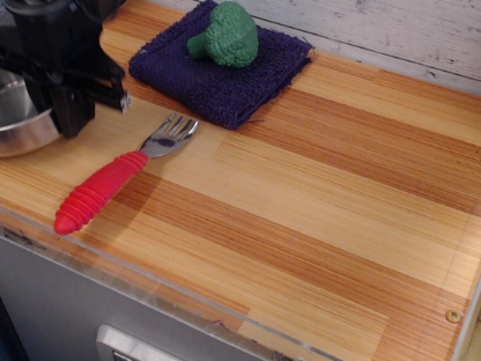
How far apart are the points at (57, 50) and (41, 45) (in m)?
0.011
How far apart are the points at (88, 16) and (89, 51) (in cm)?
2.1
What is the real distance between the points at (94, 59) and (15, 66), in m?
0.065
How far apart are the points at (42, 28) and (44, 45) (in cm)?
1.4
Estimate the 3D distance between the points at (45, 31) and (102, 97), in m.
0.054
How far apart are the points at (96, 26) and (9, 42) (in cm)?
5.6
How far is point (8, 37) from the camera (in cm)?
44.9
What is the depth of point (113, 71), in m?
0.425
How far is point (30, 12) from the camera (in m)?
0.393
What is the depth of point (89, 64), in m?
0.430
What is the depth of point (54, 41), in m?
0.415
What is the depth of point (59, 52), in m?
0.423
